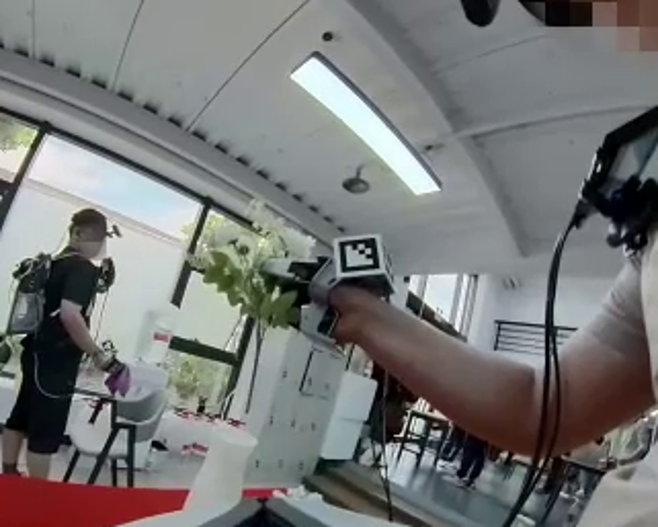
What's the camera's distance to the spot at pixel (23, 394) in m?
Answer: 0.98
Checking: how far is the spot at pixel (48, 197) from my camera right now in m?
Answer: 2.11
What is the distance between the camera and the spot at pixel (165, 95) in m?
Answer: 2.25
Tell me the distance from the viewpoint to the spot at pixel (37, 240). (in m)
Answer: 2.01
Is the camera closer to the spot at pixel (374, 325) than to the spot at pixel (117, 150)? Write 1 for yes and 0 for no.
Answer: 1
i need the depth for the spot at pixel (144, 187)
(in m)
Answer: 2.77
